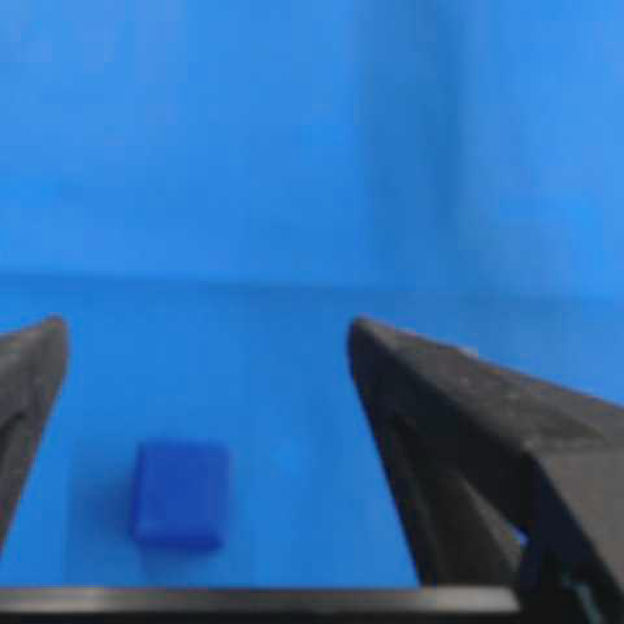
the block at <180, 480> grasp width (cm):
3.5
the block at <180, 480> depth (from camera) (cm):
30.9
